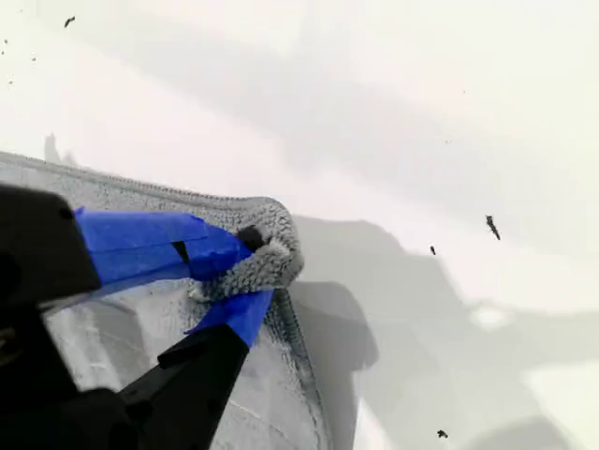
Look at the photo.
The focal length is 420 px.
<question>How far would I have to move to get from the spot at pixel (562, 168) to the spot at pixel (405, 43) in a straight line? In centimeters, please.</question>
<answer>6.3 cm</answer>
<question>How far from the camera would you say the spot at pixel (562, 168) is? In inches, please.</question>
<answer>4.9 in</answer>
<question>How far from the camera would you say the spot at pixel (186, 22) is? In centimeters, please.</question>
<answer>19.0 cm</answer>
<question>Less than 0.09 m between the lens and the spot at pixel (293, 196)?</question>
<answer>no</answer>
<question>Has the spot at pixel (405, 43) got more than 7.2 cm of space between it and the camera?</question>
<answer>yes</answer>
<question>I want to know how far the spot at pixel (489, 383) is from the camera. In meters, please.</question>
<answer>0.145 m</answer>
